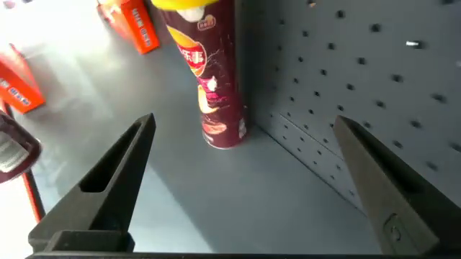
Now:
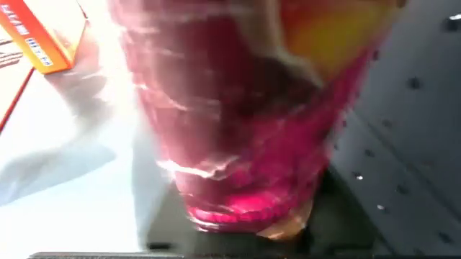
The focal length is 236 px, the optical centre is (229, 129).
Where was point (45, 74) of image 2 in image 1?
[26, 113]
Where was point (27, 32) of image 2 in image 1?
[8, 84]
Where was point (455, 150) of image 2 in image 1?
[265, 82]
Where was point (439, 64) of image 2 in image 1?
[250, 55]
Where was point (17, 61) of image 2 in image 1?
out of view
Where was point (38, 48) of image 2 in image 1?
[18, 93]
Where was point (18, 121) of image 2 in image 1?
hidden
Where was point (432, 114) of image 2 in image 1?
[256, 72]
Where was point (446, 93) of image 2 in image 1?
[255, 64]
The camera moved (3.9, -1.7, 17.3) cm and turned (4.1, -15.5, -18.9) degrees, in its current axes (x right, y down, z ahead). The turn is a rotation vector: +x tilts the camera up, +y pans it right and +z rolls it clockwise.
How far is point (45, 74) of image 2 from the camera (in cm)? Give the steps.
Match in image 1: (26, 113)
Lens distortion: small
With the camera's turn undone = (26, 113) rotated by (-4.1, 15.5, 18.9) degrees = (129, 86)
Parallax in x = 129 - 45 = 84 px
Pixels from centre = 129 - 229 = -100 px
Depth = (focal length × move right - pixels from centre × move ahead) / parallax = (236 × 3.9 - (-100) × 17.3) / 84 = (920.4 - (-1730)) / 84 = 2650.4 / 84 = 31.6 cm
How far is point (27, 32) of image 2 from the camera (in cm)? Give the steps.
Match in image 1: (8, 84)
Lens distortion: small
With the camera's turn undone = (8, 84) rotated by (-4.1, 15.5, 18.9) degrees = (125, 60)
Parallax in x = 125 - 27 = 98 px
Pixels from centre = 125 - 229 = -104 px
Depth = (focal length × move right - pixels from centre × move ahead) / parallax = (236 × 3.9 - (-104) × 17.3) / 98 = (920.4 - (-1799.2)) / 98 = 2719.6 / 98 = 27.8 cm
